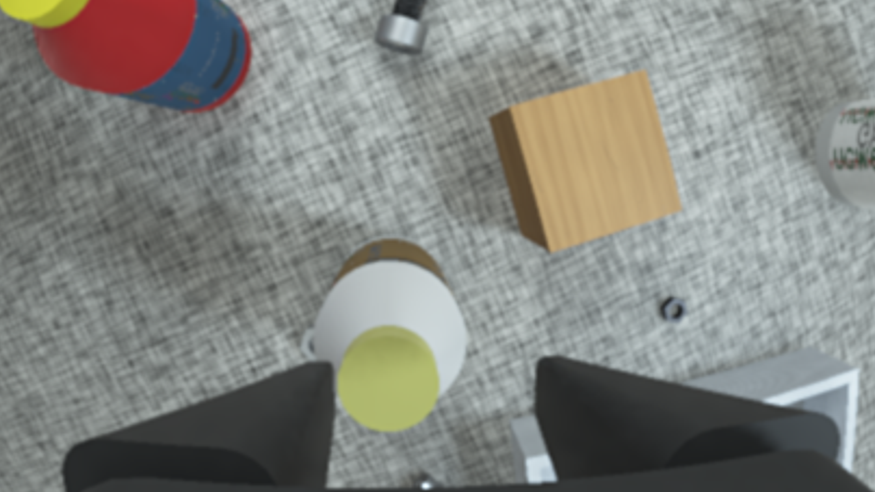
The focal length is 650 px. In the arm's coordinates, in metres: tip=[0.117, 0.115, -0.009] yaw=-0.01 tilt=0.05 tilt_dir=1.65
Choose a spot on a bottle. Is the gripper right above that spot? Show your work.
Bottle: pixel (390, 356)
Where the gripper would land: (425, 330)
Offset right in the picture ≈ -0.011 m
Offset up in the picture ≈ -0.002 m
Picture right, in the arm's axes = (cos(yaw), sin(yaw)) = (cos(-0.01), sin(-0.01)) = (1.000, -0.010)
Picture up, in the arm's axes = (-sin(yaw), cos(yaw)) = (0.010, 1.000)
Move = offset right · picture right + offset up · picture up = -0.011 · (1.000, -0.010) + (-0.002) · (0.010, 1.000) = (-0.011, -0.002) m
Target = tip + move = (0.117, 0.115) + (-0.011, -0.002) = (0.106, 0.113) m
Distance to move = √((-0.011)² + (-0.002)²) = 0.011 m
Lined up (within 0.02 m)? 0.011 < 0.02, so yes
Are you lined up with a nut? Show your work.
Nut: pixel (681, 308)
Where the gripper would land: (425, 330)
Offset right in the picture ≈ 0.147 m
Offset up in the picture ≈ -0.028 m, after correcting for the viewing angle (in raw pixels, the point is above the landing spot)
Picture right, in the arm's axes = (cos(yaw), sin(yaw)) = (cos(-0.01), sin(-0.01)) = (1.000, -0.010)
Picture up, in the arm's axes = (-sin(yaw), cos(yaw)) = (0.010, 1.000)
Move = offset right · picture right + offset up · picture up = 0.147 · (1.000, -0.010) + (-0.028) · (0.010, 1.000) = (0.147, -0.029) m
Target = tip + move = (0.117, 0.115) + (0.147, -0.029) = (0.264, 0.086) m
Distance to move = √(0.147² + (-0.029)²) = 0.150 m
Lined up (within 0.02 m)? 0.150 ≥ 0.02, so no
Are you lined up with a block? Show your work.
Block: pixel (585, 161)
Where the gripper would land: (425, 330)
Offset right in the picture ≈ 0.071 m
Offset up in the picture ≈ 0.054 m
Picture right, in the arm's axes = (cos(yaw), sin(yaw)) = (cos(-0.01), sin(-0.01)) = (1.000, -0.010)
Picture up, in the arm's axes = (-sin(yaw), cos(yaw)) = (0.010, 1.000)
Move = offset right · picture right + offset up · picture up = 0.071 · (1.000, -0.010) + 0.054 · (0.010, 1.000) = (0.072, 0.053) m
Target = tip + move = (0.117, 0.115) + (0.072, 0.053) = (0.189, 0.168) m
Distance to move = √(0.072² + 0.053²) = 0.089 m
Lined up (within 0.02 m)? 0.089 ≥ 0.02, so no
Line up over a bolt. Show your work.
Bolt: pixel (408, 7)
Where the gripper would land: (425, 330)
Offset right in the picture ≈ -0.001 m
Offset up in the picture ≈ 0.129 m
Picture right, in the arm's axes = (cos(yaw), sin(yaw)) = (cos(-0.01), sin(-0.01)) = (1.000, -0.010)
Picture up, in the arm's axes = (-sin(yaw), cos(yaw)) = (0.010, 1.000)
Move = offset right · picture right + offset up · picture up = -0.001 · (1.000, -0.010) + 0.129 · (0.010, 1.000) = (0.000, 0.129) m
Target = tip + move = (0.117, 0.115) + (0.000, 0.129) = (0.117, 0.244) m
Distance to move = √(0.000² + 0.129²) = 0.129 m
Lined up before the move (within 0.02 m)? 0.129 ≥ 0.02, so no
